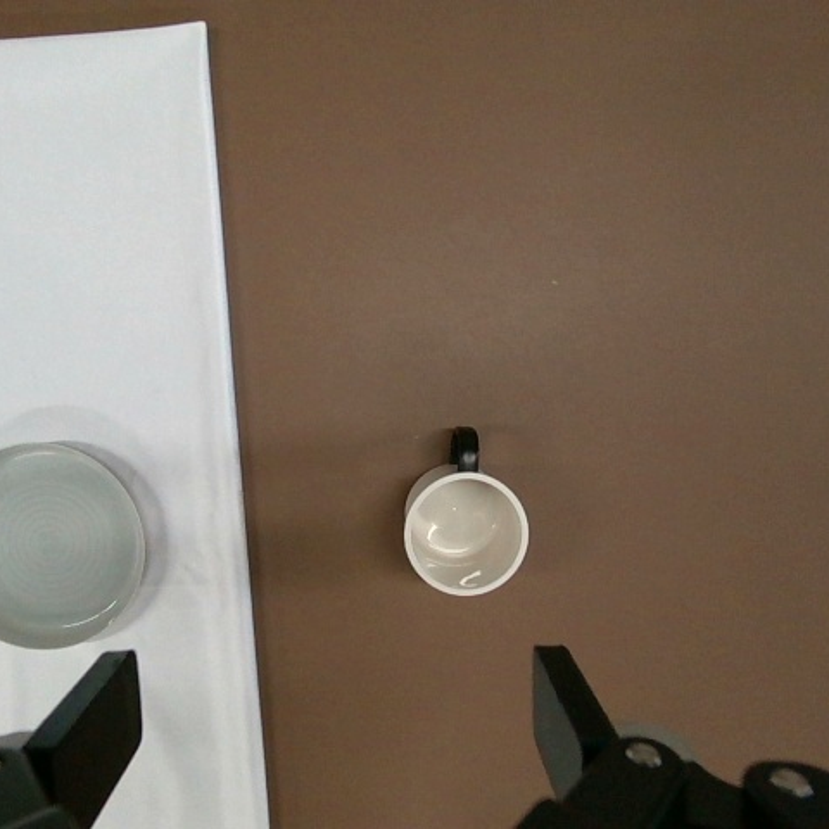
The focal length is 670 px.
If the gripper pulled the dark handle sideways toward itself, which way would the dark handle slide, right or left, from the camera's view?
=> left
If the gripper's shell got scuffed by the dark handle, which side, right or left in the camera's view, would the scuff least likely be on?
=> left
